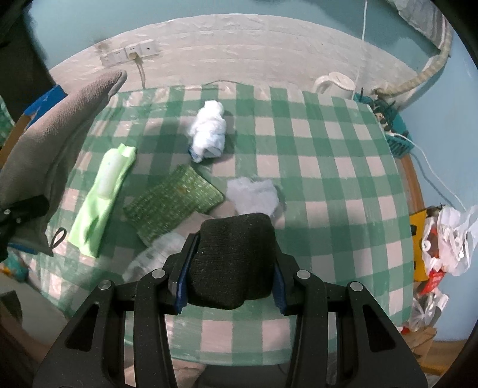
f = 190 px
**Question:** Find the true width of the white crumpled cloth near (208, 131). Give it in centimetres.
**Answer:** approx. 5.0 centimetres

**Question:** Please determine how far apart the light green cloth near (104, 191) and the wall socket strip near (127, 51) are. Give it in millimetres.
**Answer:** approx. 822 millimetres

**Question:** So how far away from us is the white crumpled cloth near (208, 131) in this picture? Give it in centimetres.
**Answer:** approx. 21.3 centimetres

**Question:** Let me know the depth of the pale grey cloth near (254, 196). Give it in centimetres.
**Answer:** approx. 18.8 centimetres

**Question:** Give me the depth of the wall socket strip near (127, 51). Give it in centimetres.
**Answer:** approx. 57.0 centimetres

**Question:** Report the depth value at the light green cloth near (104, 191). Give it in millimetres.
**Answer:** approx. 214 millimetres

